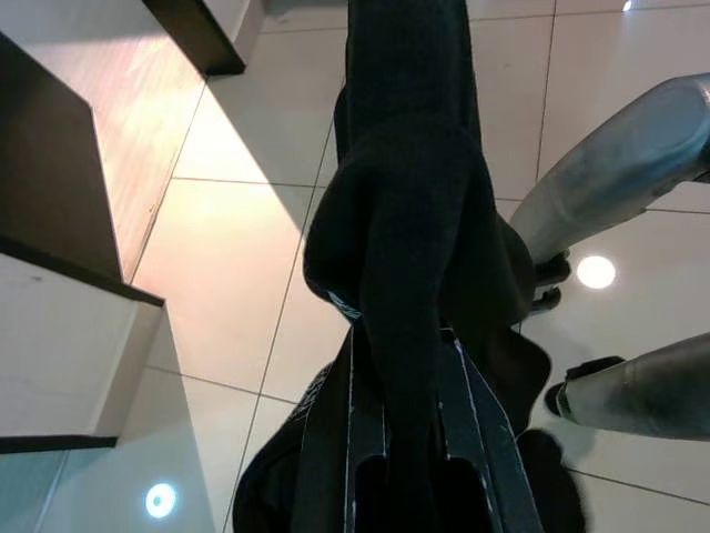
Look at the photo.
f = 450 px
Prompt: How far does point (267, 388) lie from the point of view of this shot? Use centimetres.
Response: 105.3 centimetres, roughly.

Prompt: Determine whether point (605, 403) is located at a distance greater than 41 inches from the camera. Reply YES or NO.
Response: NO.

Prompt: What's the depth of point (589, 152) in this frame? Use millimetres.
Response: Depth: 437 millimetres.

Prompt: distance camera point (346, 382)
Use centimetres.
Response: Approximately 7.6 centimetres.

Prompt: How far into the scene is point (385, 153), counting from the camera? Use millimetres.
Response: It's about 92 millimetres away.

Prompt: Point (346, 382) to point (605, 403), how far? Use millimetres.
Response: They're about 550 millimetres apart.

